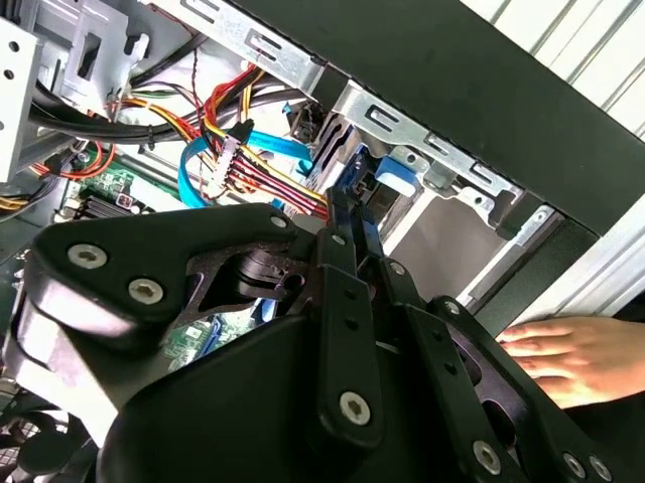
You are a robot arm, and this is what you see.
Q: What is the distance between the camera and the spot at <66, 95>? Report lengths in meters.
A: Approximately 0.236 m.
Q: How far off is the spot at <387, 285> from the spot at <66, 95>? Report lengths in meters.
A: roughly 0.232 m
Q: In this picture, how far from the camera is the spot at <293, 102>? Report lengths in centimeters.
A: The spot at <293, 102> sits about 23.4 cm away.
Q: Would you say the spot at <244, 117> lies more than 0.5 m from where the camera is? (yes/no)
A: No.
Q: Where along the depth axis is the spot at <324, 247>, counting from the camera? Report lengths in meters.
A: That's 0.112 m.
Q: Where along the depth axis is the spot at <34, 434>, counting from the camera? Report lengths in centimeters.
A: Roughly 33.8 cm from the viewpoint.
